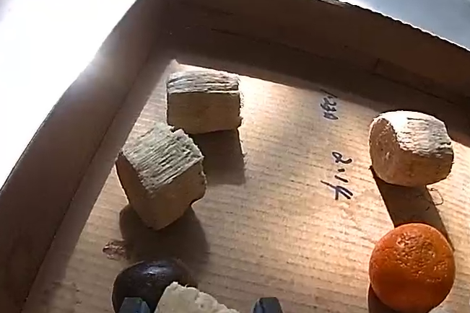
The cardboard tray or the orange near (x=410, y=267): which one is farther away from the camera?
The cardboard tray.
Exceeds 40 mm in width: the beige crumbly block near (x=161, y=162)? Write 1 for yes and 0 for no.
0
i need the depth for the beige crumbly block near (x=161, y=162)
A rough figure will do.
Approx. 147 mm.
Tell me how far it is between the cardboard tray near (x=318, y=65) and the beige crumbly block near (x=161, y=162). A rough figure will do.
Approx. 135 mm.
